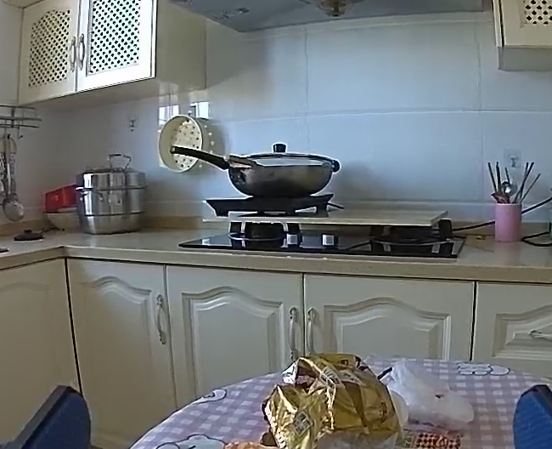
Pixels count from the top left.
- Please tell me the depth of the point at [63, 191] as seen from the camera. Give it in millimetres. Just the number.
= 2021
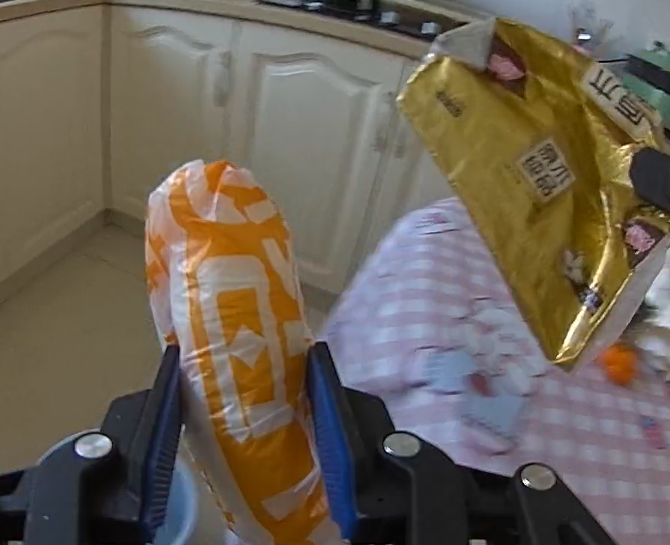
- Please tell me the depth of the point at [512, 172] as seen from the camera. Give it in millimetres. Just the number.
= 185
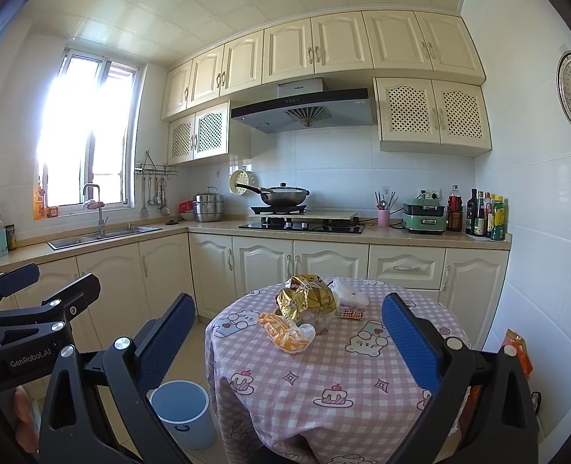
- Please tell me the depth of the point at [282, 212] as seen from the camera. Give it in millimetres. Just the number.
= 1447
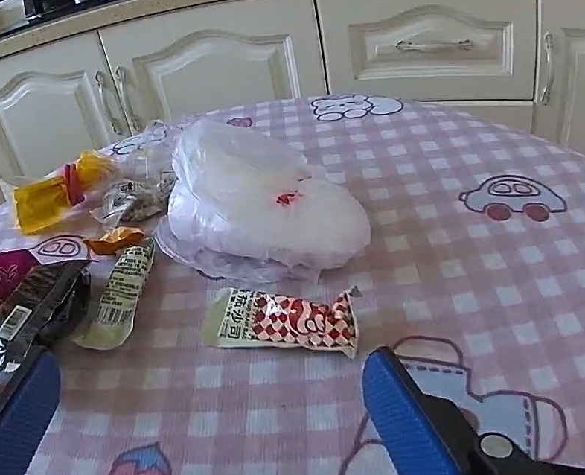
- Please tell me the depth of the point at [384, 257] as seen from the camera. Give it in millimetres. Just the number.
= 238
